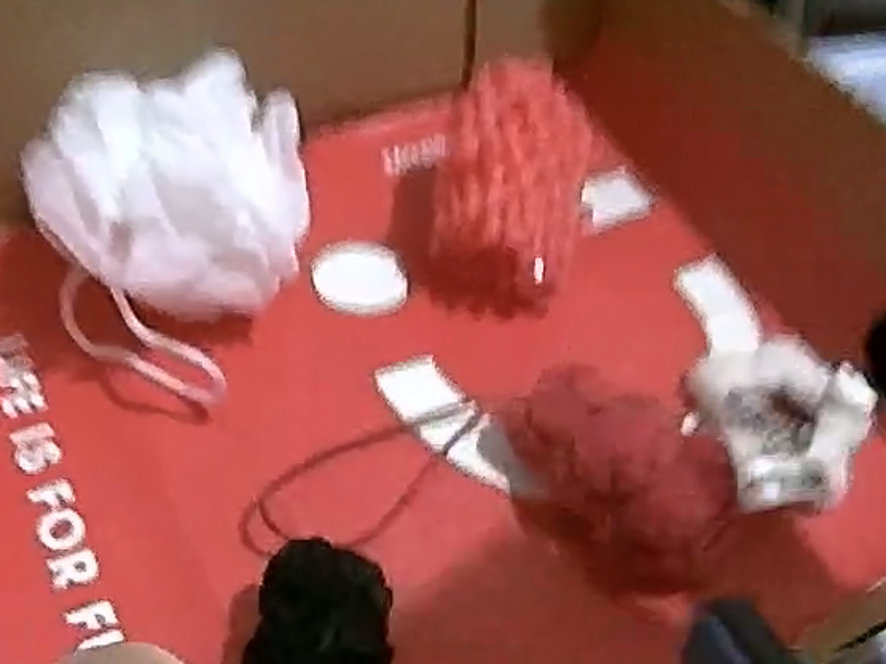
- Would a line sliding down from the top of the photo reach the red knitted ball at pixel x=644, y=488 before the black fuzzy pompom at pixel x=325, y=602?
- yes
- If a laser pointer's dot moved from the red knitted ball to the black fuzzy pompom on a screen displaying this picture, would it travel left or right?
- left
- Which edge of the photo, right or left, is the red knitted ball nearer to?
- right
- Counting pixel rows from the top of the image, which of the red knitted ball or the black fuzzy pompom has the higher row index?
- the black fuzzy pompom
